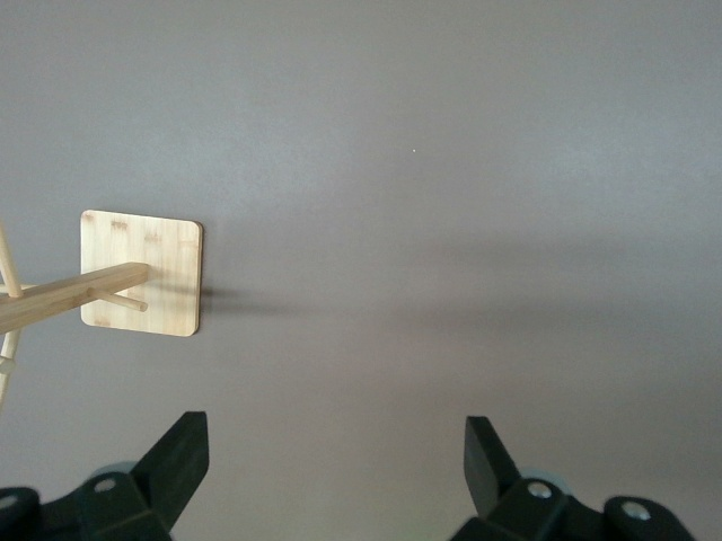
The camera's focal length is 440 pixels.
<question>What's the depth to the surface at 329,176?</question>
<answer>57.6 centimeters, roughly.</answer>
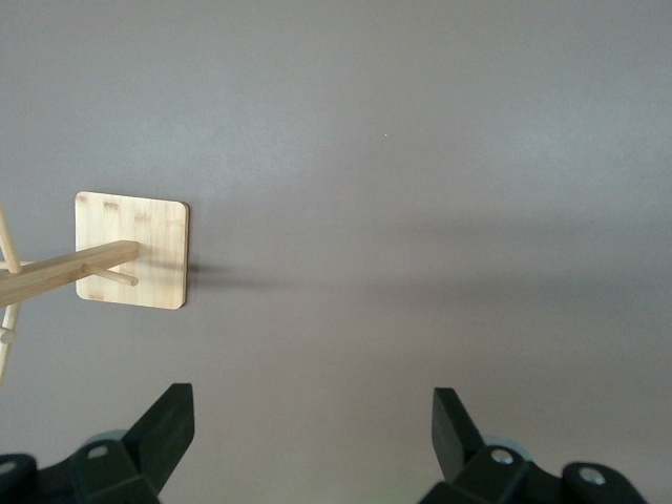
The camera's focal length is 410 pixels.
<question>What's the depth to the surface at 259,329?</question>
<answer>61.9 centimeters, roughly.</answer>
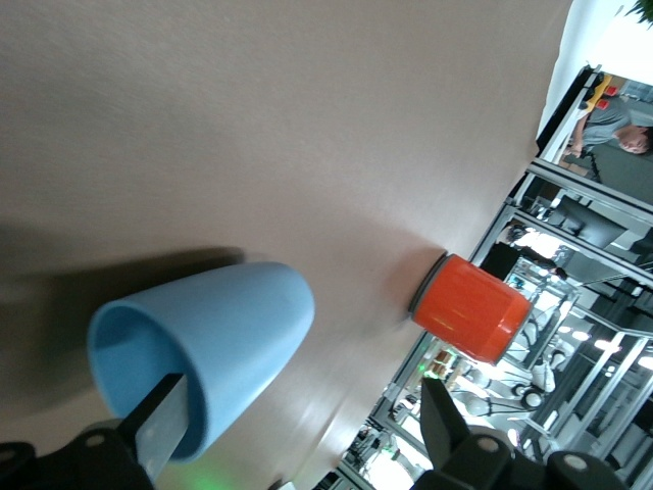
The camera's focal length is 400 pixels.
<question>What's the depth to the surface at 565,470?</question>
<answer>9.4 centimeters, roughly.</answer>
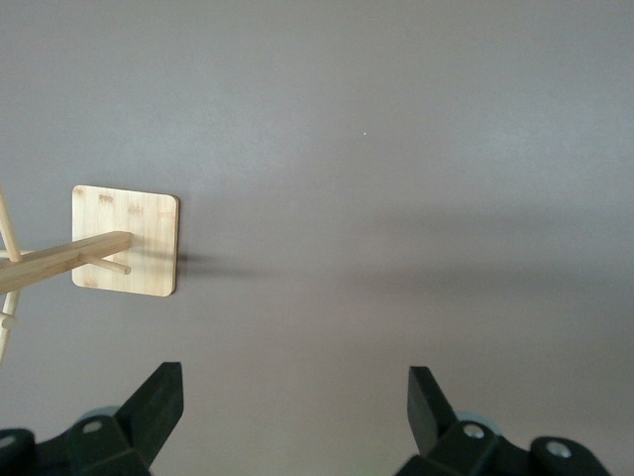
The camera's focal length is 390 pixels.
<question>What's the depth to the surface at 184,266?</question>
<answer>60.8 centimeters, roughly.</answer>
